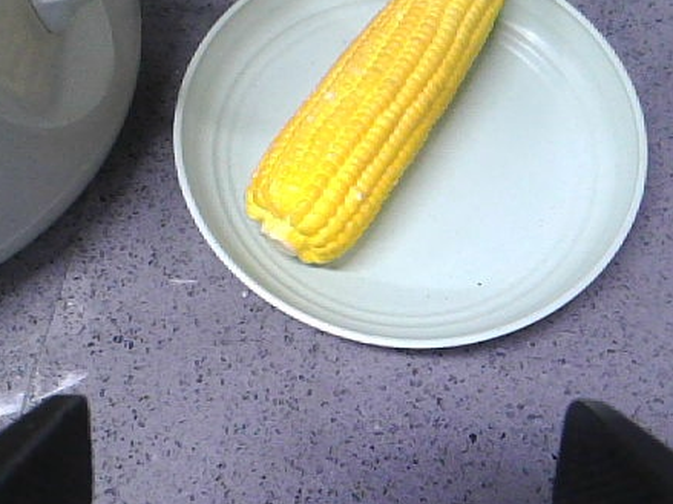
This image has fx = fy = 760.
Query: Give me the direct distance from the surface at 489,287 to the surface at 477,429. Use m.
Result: 0.057 metres
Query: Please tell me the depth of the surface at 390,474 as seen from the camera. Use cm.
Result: 28.9 centimetres
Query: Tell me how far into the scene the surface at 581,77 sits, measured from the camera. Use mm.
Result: 340 millimetres
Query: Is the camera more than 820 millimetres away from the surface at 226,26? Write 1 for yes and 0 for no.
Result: 0
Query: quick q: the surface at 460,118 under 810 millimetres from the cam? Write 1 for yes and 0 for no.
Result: 1
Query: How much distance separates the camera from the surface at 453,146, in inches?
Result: 13.4 inches
